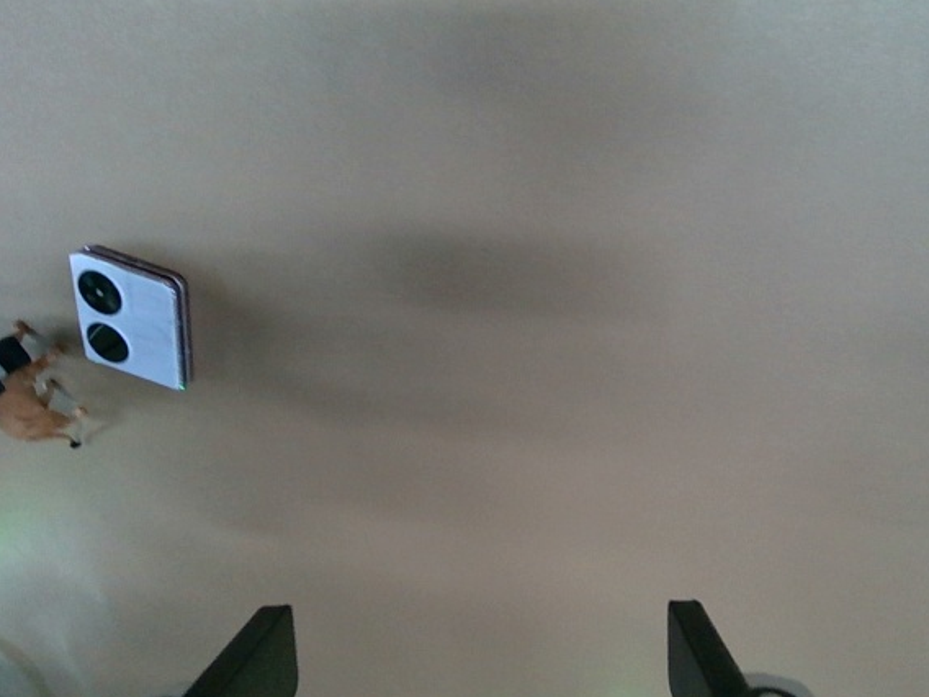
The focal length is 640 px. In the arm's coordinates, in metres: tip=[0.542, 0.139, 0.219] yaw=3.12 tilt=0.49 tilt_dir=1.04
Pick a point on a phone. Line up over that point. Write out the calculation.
Phone: at (136, 319)
Where the gripper would land: (600, 288)
Gap right in the picture ≈ -0.303 m
Gap up in the picture ≈ -0.042 m
Picture right, in the arm's axes = (cos(yaw), sin(yaw)) = (cos(3.12), sin(3.12)) = (-1.000, 0.022)
Picture up, in the arm's axes = (-sin(yaw), cos(yaw)) = (-0.022, -1.000)
Move = gap right * picture right + gap up * picture up = -0.303 * (-1.000, 0.022) + (-0.042) * (-0.022, -1.000) = (0.304, 0.035) m
New position = tip + move = (0.542, 0.139) + (0.304, 0.035) = (0.846, 0.174) m
Length of the move = sqrt(0.304^2 + 0.035^2) = 0.306 m
Lined up already (within 0.02 m)? 0.306 >= 0.02, so no
